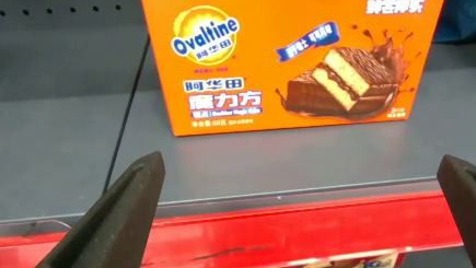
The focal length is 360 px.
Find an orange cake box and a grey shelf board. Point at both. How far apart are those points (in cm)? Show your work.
Orange cake box: at (288, 54), depth ≈ 23.3 cm
Grey shelf board: at (31, 90), depth ≈ 31.2 cm
Offset in the image plane ≈ 22.4 cm
Depth offset = 31.2 - 23.3 = 7.9 cm
Distance = √(offset in the image plane² + depth offset²) = √(22.4² + 7.9²) = 23.8 cm
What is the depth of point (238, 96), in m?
0.249
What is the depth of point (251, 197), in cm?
22.1
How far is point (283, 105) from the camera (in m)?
0.257
